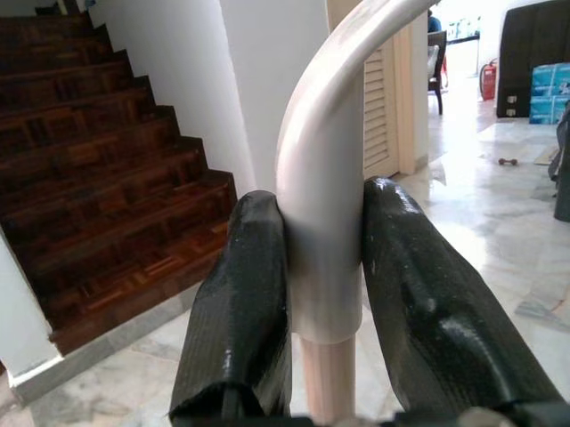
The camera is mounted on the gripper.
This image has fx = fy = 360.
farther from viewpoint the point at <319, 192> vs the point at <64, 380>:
The point at <64, 380>.
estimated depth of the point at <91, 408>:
39.7in.
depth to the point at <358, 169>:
3.2in.
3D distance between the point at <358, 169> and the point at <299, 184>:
0.6in.
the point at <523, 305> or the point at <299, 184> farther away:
The point at <523, 305>.
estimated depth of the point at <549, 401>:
2.9in.
